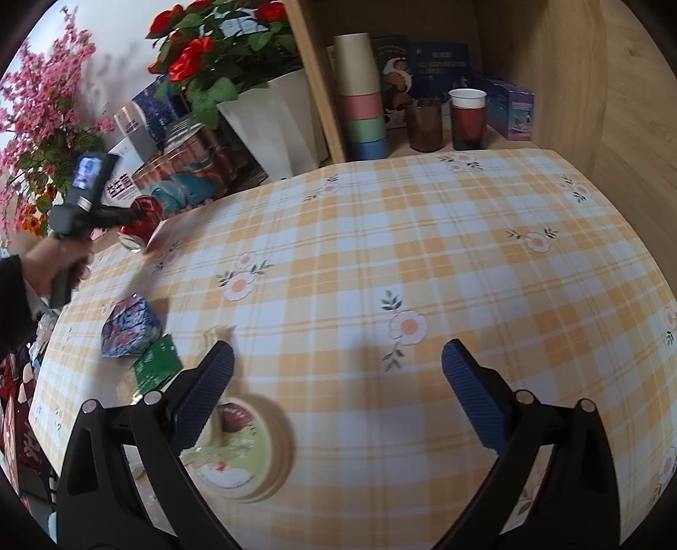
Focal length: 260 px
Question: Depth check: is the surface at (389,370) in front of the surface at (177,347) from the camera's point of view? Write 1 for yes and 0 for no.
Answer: 1

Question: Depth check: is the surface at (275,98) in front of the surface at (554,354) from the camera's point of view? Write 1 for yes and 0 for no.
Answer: 0

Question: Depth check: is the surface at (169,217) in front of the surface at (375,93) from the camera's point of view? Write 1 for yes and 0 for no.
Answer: 0

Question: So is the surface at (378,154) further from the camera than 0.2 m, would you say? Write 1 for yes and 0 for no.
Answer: 1

